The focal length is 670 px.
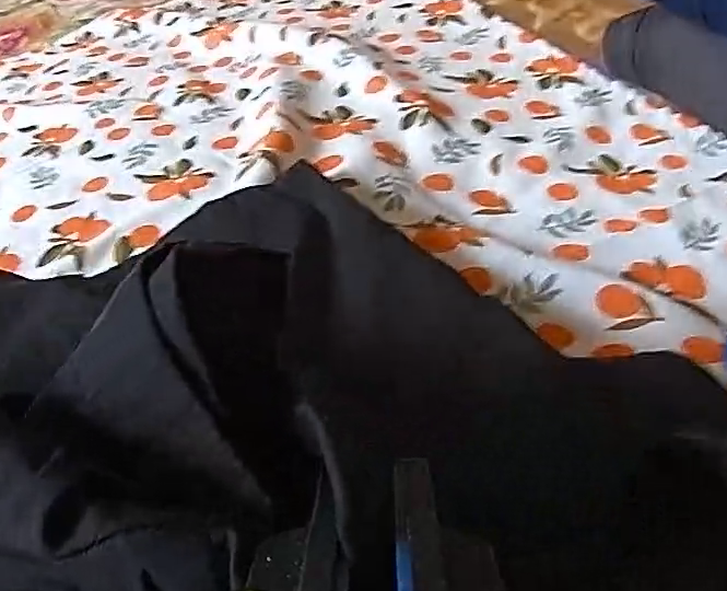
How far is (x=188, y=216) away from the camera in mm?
355

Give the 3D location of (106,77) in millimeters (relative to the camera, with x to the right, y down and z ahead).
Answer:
(-238, -204, 573)

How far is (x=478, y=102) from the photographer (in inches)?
19.25

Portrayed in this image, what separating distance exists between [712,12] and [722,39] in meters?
0.019

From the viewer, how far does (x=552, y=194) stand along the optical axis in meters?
0.391

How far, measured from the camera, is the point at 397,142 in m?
0.445

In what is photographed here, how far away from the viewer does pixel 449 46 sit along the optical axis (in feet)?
1.865

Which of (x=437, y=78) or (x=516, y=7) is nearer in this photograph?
(x=437, y=78)

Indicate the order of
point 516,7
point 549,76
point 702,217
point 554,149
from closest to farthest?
1. point 702,217
2. point 554,149
3. point 549,76
4. point 516,7

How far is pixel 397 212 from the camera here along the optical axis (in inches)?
14.96

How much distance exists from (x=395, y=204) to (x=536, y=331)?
13.0 cm

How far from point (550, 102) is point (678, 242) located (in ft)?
0.607

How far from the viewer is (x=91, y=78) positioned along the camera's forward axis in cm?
57.4

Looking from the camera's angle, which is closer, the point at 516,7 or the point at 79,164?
the point at 79,164

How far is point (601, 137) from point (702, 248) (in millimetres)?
134

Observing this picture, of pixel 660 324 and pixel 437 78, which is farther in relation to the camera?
pixel 437 78

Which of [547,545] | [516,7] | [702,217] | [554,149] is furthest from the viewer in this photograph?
[516,7]

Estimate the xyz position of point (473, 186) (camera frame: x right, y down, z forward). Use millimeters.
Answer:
(66, -66, 401)

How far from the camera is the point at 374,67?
0.512 m

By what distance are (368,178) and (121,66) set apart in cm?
33.2

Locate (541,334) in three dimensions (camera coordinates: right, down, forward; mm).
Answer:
(79, 17, 291)

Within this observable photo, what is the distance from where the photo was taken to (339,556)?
0.092 metres

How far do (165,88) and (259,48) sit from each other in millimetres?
93
